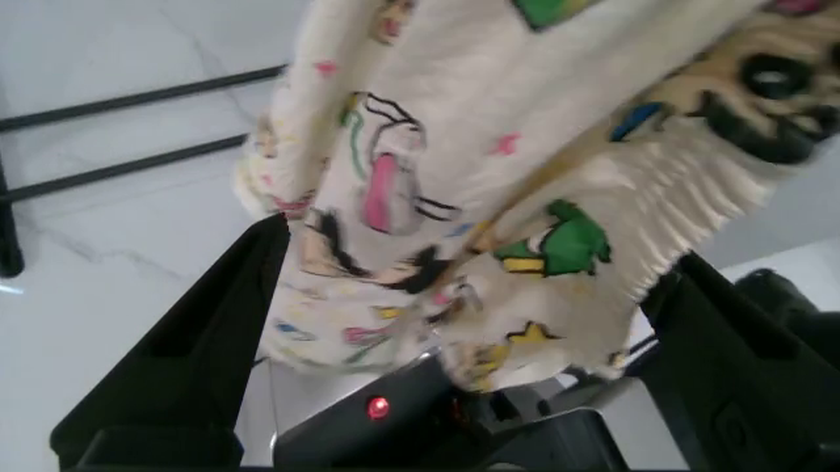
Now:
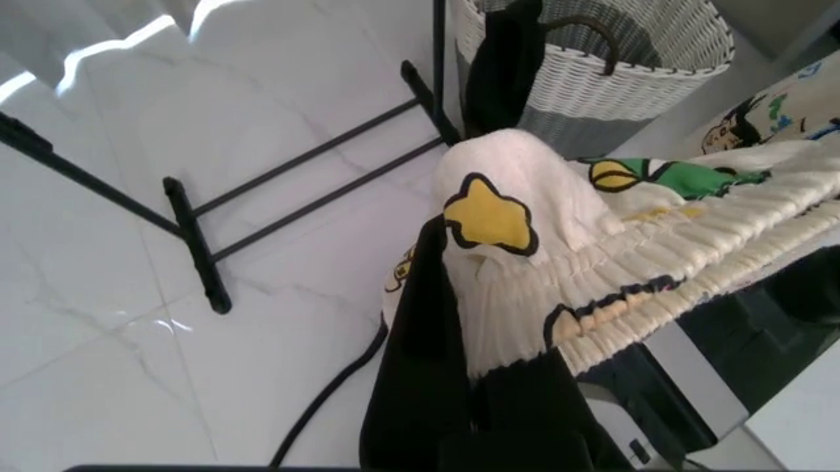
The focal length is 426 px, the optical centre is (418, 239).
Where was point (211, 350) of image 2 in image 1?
out of view
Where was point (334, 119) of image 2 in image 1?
[235, 54]
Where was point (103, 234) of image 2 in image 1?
out of view
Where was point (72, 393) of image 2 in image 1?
out of view
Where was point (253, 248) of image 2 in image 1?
[80, 193]
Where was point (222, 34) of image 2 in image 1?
out of view
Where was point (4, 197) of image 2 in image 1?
out of view
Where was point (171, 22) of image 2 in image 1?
out of view
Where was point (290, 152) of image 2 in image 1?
[166, 80]
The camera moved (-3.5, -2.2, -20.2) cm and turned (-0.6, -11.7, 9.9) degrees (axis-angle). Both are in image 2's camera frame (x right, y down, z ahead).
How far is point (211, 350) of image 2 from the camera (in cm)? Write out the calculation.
In image 1: out of view, so can't triangulate
Estimated depth: about 97.5 cm
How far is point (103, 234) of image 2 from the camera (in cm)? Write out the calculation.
In image 1: out of view, so can't triangulate
Estimated depth: about 107.4 cm
